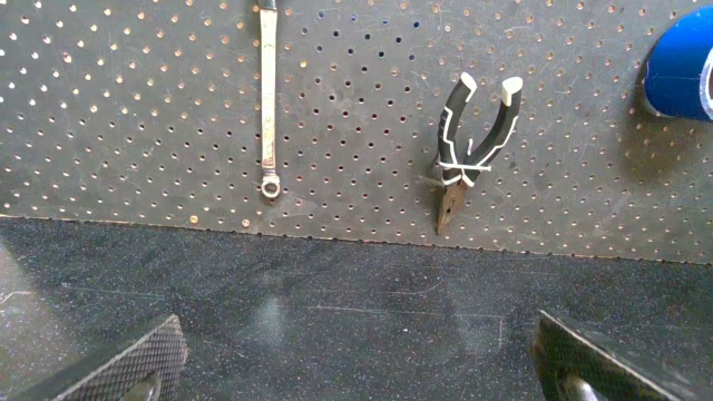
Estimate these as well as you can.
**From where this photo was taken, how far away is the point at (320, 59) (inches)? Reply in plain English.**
The z-distance from the camera to the point at (320, 59) is 11.8in.

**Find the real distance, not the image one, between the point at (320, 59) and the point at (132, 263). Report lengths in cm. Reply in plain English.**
The estimated distance from the point at (132, 263) to the point at (320, 59) is 24.4cm.

